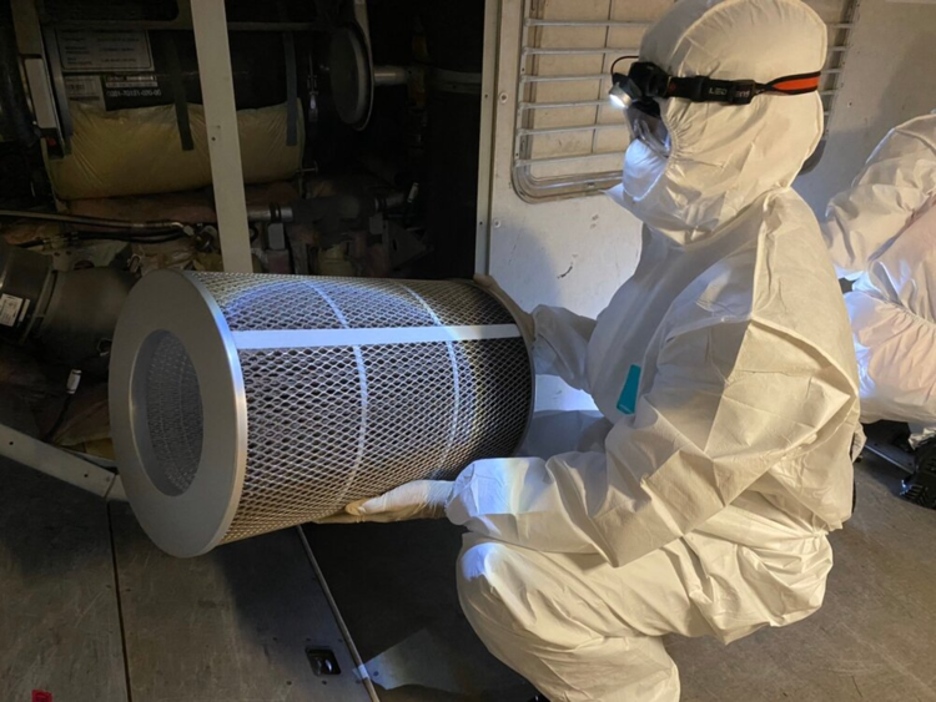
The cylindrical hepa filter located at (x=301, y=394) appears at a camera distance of 38.4 inches.
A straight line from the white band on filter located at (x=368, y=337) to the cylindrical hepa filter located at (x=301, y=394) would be 4.4 inches long.
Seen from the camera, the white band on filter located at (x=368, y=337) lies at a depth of 41.2 inches.
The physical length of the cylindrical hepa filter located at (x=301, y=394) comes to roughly 18.6 inches.
